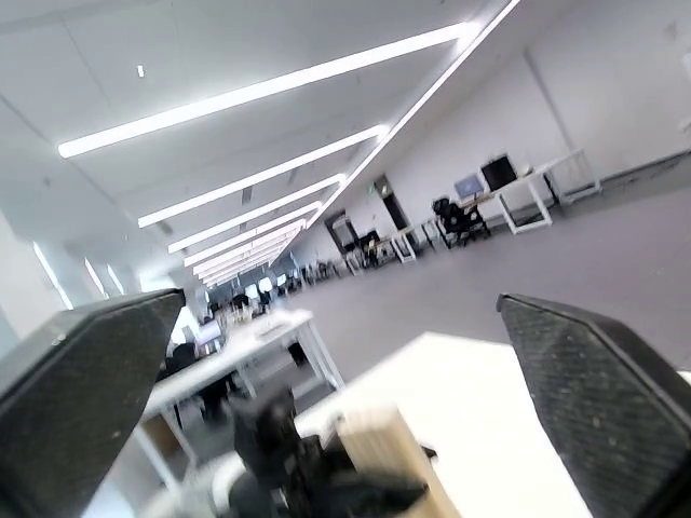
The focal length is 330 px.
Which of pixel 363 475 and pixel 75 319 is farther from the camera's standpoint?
pixel 363 475

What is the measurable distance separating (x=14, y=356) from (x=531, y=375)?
0.11 m

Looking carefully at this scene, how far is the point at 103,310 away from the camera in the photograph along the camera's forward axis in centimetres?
6.8

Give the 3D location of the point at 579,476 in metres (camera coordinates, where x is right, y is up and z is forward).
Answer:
(0.050, -0.042, 0.070)

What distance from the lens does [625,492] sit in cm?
5.8

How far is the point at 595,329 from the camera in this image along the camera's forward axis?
0.06 meters

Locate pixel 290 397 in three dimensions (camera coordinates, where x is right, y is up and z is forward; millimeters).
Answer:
(-45, -102, 279)

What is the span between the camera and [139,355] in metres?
0.08

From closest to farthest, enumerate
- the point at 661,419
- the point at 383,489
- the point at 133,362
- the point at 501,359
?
1. the point at 661,419
2. the point at 133,362
3. the point at 383,489
4. the point at 501,359

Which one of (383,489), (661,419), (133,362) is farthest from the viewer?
(383,489)

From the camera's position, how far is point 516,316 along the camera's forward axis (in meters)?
0.09

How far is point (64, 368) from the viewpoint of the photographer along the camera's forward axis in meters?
0.06

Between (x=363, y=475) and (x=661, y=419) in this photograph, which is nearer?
(x=661, y=419)

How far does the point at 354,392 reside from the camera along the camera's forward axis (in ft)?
2.45

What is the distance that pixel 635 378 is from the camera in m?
0.06

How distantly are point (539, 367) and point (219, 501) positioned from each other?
0.970 ft

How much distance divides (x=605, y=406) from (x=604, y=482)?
1.6 centimetres

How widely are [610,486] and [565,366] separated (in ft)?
0.07

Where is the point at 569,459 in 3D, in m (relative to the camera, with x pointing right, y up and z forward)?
(0.050, -0.040, 0.072)

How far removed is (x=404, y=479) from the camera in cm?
23.5

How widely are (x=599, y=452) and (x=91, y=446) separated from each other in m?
0.10

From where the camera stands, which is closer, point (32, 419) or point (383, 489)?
point (32, 419)

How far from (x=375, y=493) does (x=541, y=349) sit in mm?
200
